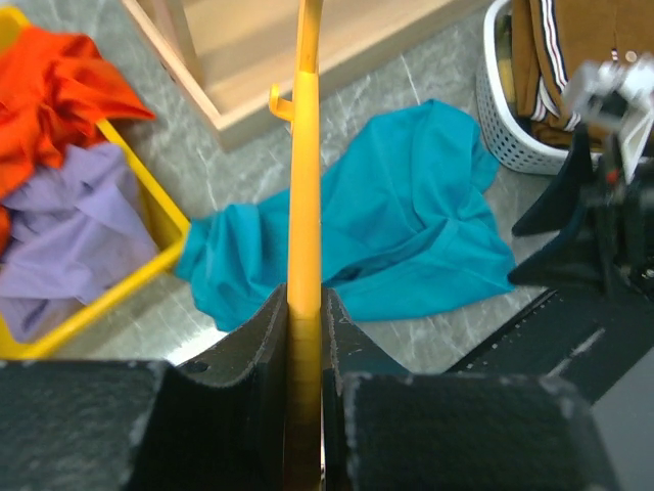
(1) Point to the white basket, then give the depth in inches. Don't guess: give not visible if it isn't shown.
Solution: (511, 144), 18.4 in
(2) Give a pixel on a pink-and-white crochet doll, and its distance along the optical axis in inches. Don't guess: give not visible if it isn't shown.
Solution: not visible
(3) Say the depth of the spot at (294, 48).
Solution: 21.4 in.
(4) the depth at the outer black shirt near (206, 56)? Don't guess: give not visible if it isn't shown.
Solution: not visible
